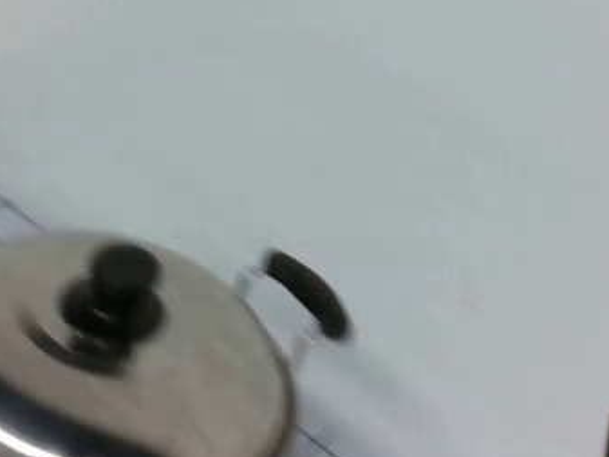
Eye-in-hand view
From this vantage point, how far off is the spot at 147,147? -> about 83.8 cm
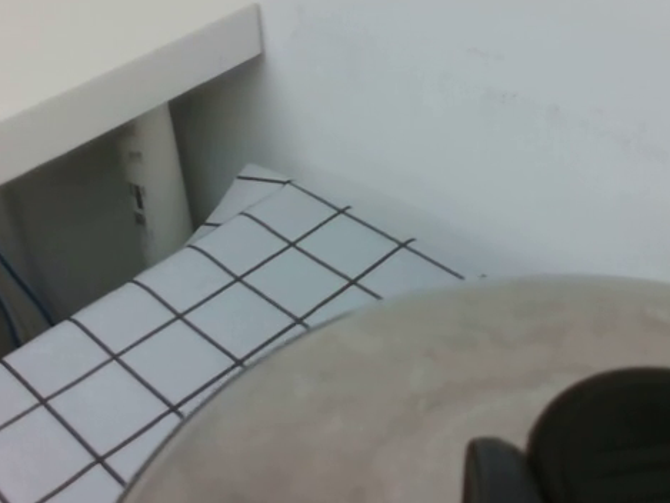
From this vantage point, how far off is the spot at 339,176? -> about 55.8 cm
